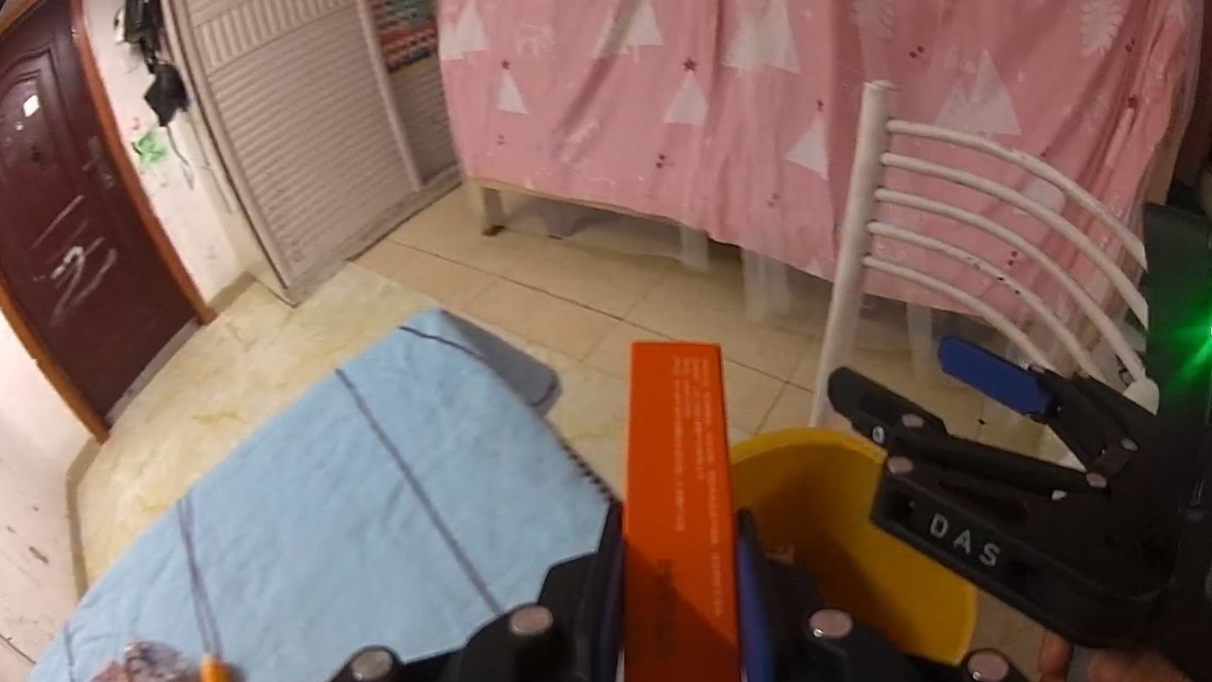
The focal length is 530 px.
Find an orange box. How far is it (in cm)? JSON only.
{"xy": [682, 661], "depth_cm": 9.3}
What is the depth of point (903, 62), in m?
0.903
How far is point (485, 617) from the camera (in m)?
0.205
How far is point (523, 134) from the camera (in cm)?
140.4
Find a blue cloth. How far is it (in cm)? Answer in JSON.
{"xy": [413, 500], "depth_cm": 24.5}
